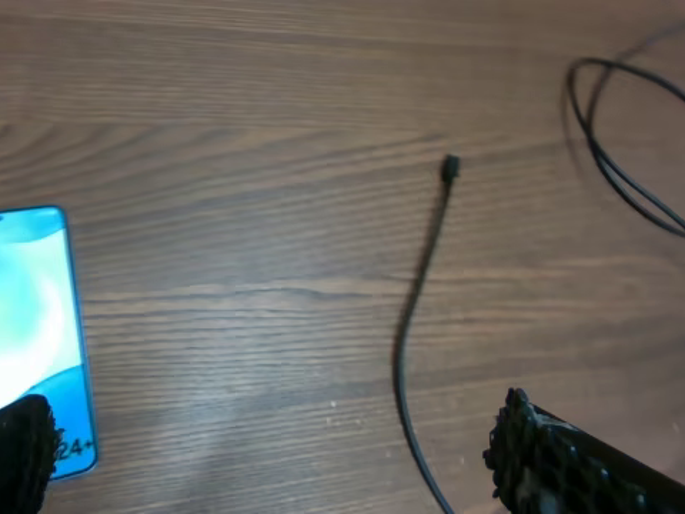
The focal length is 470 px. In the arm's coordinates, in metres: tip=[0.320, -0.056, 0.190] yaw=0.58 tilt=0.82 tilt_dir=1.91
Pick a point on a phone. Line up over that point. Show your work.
Phone: pixel (10, 351)
Spot straight below the gripper: (195, 419)
Offset right in the image ≈ -0.106 m
Offset up in the image ≈ 0.034 m
Image right, in the arm's axes = (cos(yaw), sin(yaw)) = (cos(0.58), sin(0.58)) = (0.836, 0.548)
Image up, in the arm's axes = (-sin(yaw), cos(yaw)) = (-0.548, 0.836)
Move = offset right × image right + offset up × image up = -0.106 × (0.836, 0.548) + 0.034 × (-0.548, 0.836) = (-0.107, -0.030) m
Goal = tip + move = (0.320, -0.056) + (-0.107, -0.030) = (0.213, -0.086) m
Length of the move = √((-0.107)² + (-0.030)²) = 0.111 m
Lined up before the move (within 0.02 m)? 0.111 ≥ 0.02, so no
